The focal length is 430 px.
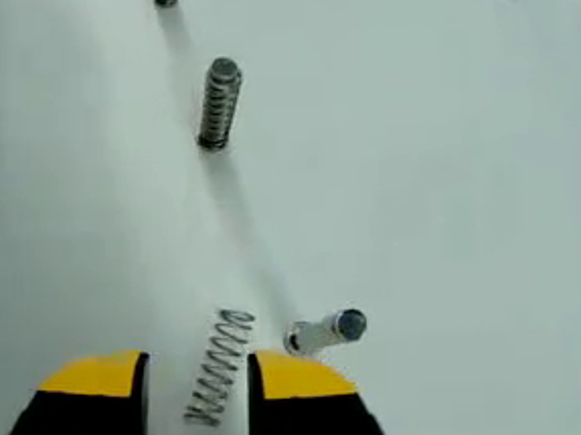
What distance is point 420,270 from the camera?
220 millimetres

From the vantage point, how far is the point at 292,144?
0.747 feet

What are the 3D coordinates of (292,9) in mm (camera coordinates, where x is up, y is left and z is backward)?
(142, -6, -270)

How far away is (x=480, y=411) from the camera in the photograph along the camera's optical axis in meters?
0.20

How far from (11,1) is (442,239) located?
31.7cm

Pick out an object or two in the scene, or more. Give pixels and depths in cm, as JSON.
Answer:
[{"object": "loose spring", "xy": [217, 367], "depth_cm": 17.7}, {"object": "bare pin", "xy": [324, 332], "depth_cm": 14.9}]

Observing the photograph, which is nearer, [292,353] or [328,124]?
[292,353]

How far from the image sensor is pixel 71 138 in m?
0.20

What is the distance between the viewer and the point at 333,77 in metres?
0.25

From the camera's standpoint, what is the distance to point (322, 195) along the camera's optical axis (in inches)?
8.69

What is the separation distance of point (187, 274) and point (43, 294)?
67 millimetres

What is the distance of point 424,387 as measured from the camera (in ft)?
0.65

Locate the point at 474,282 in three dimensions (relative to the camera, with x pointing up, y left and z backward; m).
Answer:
(-0.039, -0.106, -0.226)

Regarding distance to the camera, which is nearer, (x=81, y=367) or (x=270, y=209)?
(x=81, y=367)

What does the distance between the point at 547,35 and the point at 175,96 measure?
38.5 cm

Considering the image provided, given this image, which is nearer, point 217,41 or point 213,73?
point 213,73

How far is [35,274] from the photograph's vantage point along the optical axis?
16.8 cm

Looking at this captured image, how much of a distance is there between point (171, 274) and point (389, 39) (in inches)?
8.62
